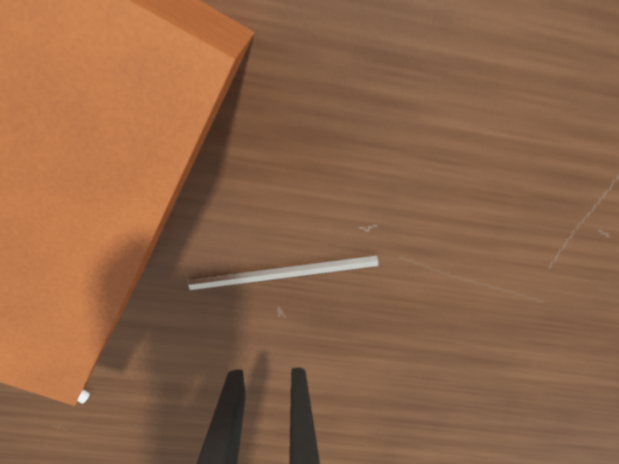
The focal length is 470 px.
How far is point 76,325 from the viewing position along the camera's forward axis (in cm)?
10.0

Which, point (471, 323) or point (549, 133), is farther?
point (471, 323)

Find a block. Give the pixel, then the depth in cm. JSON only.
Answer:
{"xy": [94, 164], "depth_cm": 8.5}

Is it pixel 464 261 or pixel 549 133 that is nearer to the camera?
pixel 549 133

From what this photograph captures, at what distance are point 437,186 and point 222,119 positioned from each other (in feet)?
0.240

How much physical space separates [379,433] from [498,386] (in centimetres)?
5.5

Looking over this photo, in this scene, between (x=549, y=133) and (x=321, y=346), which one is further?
(x=321, y=346)

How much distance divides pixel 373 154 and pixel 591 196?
0.078 metres

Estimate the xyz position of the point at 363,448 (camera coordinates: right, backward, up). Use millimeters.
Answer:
(24, -214, -98)

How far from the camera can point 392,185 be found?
156 mm

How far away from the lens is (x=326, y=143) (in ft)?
0.488

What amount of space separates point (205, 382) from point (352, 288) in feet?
0.239

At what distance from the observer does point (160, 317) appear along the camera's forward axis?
17.5 centimetres

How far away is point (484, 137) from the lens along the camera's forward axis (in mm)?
151

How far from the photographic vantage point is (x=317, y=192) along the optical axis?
0.512ft

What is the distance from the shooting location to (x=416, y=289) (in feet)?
0.576

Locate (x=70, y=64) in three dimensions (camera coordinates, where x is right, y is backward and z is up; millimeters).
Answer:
(-39, -77, 27)

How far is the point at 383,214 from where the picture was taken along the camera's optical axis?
16.1 centimetres
